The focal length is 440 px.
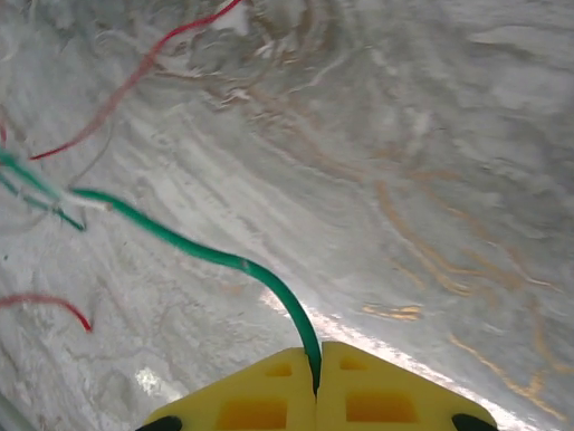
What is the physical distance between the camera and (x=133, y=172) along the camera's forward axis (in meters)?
0.241

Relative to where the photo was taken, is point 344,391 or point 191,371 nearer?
point 344,391

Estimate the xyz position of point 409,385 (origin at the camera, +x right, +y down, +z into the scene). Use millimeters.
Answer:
(20, 28, 72)

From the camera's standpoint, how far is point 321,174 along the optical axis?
0.179 m

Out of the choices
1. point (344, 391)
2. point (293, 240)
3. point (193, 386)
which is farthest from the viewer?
point (193, 386)

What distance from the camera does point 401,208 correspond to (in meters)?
0.162

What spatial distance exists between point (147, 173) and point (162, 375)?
0.355 feet

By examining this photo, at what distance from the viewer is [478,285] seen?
148mm

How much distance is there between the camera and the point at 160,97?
0.743 ft

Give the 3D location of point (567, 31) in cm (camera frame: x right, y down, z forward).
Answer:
(8.8, -5.7, 12.9)

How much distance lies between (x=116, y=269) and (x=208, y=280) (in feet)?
0.227

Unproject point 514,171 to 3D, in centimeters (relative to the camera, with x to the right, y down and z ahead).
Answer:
(7.5, -1.5, 14.0)

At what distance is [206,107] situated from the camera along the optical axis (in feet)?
0.690

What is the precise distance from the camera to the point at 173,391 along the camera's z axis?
23.5cm

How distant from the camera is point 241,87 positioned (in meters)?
0.198

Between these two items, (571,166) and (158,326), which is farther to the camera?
(158,326)

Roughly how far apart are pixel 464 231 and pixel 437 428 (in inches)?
4.00

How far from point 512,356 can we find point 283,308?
93 millimetres

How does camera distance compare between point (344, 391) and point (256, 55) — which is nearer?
point (344, 391)

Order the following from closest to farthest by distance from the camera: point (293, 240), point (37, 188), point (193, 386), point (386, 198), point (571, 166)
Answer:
1. point (571, 166)
2. point (386, 198)
3. point (293, 240)
4. point (193, 386)
5. point (37, 188)

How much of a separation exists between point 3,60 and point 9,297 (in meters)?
0.166

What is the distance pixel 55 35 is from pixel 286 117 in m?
0.182

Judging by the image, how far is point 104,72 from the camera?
249 mm
